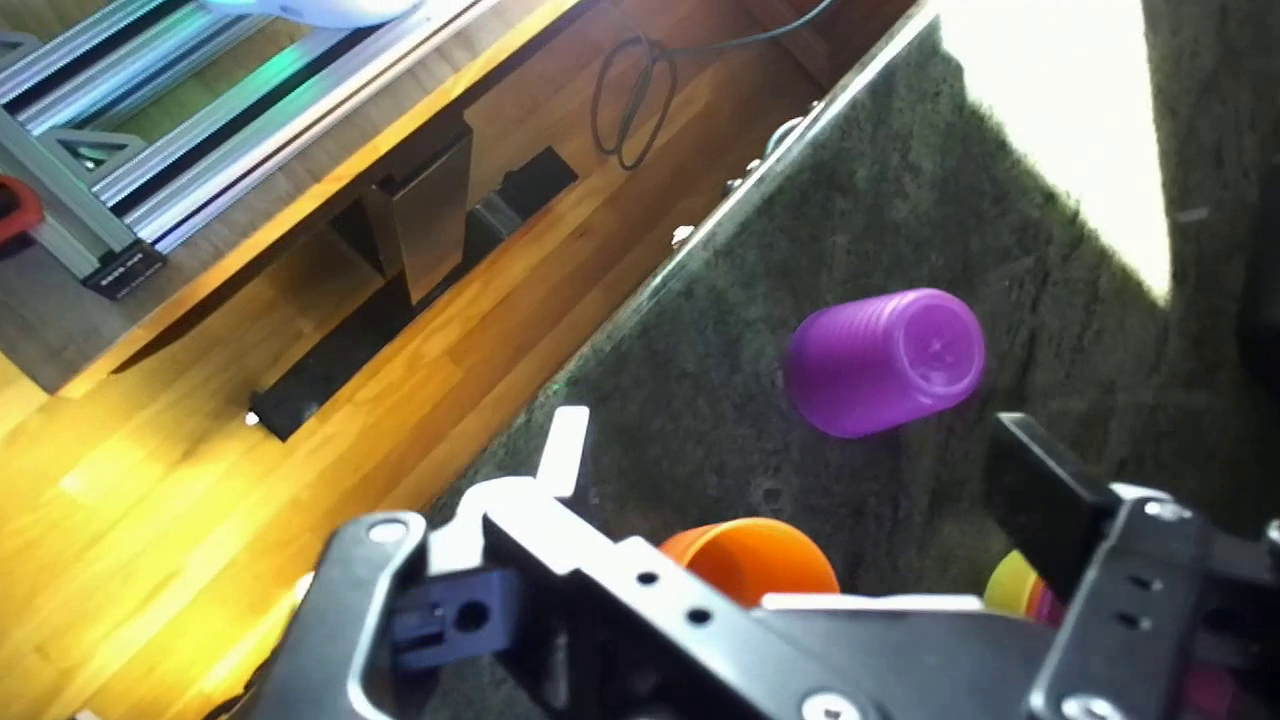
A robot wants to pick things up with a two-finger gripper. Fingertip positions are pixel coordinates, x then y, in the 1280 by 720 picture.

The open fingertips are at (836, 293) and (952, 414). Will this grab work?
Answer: Yes

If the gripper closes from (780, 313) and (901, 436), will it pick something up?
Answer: No

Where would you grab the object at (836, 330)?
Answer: [[864, 281], [910, 439]]

